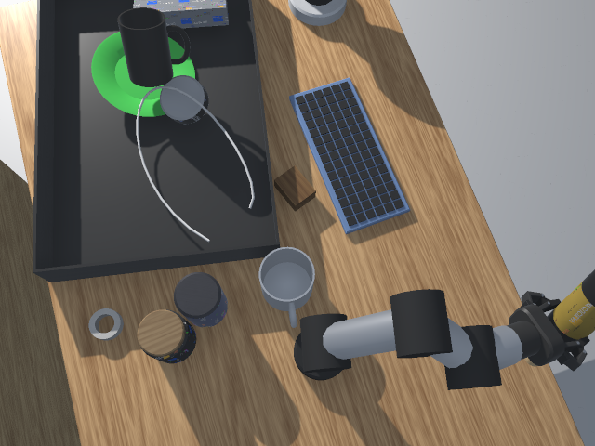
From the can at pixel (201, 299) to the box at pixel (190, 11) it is 23 in.
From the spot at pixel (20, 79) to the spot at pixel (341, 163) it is 25 in.
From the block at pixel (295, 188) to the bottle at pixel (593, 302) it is 21 in.
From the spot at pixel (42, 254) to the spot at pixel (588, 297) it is 34 in.
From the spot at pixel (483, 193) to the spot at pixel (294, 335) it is 51 in.
